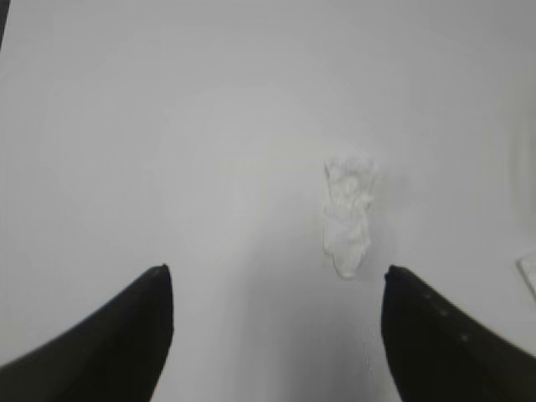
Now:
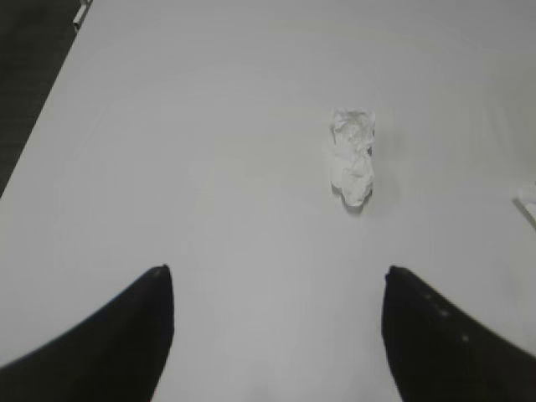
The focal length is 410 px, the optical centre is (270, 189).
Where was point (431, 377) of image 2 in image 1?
on the gripper
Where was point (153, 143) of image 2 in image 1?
[120, 148]
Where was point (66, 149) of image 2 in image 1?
[19, 156]
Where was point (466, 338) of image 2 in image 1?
on the gripper
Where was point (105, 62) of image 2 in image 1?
[43, 16]
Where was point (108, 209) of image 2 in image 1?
[80, 238]
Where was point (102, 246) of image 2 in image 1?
[81, 283]
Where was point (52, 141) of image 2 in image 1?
[0, 144]
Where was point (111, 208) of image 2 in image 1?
[84, 237]
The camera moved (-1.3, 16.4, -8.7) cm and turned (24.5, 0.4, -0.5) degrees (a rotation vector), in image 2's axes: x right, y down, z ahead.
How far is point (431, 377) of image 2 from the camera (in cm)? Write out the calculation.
In image 1: it moves with the camera, so can't triangulate
Estimated depth ~ 8.8 cm
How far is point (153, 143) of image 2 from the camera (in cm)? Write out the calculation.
In image 1: (120, 148)
Lens distortion: small
With the camera's turn undone = (120, 148) rotated by (-24.5, -0.4, 0.5) degrees = (109, 327)
Shift in y = 327 - 143 = 184 px
Pixels from centre = 327 - 189 = 138 px
Depth = (focal length * move down - pixels from centre * move ahead) / shift = (410 * 16.4 - 138 * (-8.7)) / 184 = (6724 - (-1200.6)) / 184 = 7924.6 / 184 = 43.1 cm
